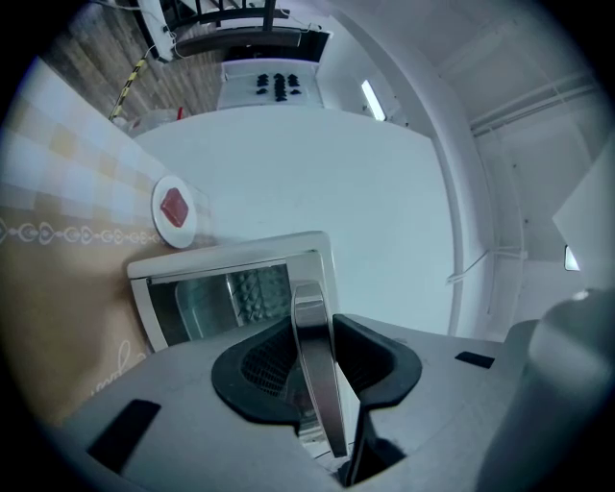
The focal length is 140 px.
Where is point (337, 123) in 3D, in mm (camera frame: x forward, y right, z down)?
(549, 125, -559)

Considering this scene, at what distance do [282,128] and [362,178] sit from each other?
396 mm

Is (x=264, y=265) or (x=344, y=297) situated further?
(x=344, y=297)

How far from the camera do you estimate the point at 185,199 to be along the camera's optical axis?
250 mm

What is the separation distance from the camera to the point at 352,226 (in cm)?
55.8

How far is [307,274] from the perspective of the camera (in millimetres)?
146

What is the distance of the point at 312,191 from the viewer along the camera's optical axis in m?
0.520

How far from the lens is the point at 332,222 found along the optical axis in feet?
1.767

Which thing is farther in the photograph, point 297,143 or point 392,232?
point 392,232

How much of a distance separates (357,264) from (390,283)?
0.209 meters

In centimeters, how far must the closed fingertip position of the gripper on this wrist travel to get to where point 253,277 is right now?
30.3

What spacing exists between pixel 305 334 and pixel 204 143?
0.691 metres

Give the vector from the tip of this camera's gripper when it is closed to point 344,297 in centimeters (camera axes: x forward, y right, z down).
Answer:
(44.3, 12.8, 15.8)

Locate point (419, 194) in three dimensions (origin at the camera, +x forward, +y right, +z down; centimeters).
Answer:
(66.1, 59.4, -27.3)

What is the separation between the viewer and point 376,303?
23.28 inches

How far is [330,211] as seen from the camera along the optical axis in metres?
0.536

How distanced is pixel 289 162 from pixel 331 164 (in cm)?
16.5

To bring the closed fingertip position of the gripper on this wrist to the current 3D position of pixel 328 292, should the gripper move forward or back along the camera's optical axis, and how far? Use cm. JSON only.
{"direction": "forward", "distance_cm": 4.0}

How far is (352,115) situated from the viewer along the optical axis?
57.0 cm

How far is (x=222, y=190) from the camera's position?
44.2cm

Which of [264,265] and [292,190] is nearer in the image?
[264,265]

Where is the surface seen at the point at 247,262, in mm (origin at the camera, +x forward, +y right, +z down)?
(136, -62, 18)

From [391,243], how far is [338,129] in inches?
22.58

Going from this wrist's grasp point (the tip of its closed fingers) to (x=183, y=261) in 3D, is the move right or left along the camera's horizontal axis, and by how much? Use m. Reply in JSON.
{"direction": "left", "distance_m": 0.138}

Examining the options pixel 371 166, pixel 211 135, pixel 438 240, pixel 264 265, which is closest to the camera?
pixel 264 265

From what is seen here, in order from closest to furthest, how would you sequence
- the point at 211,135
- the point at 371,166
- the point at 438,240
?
the point at 211,135, the point at 371,166, the point at 438,240

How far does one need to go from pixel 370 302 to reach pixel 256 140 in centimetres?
81.1
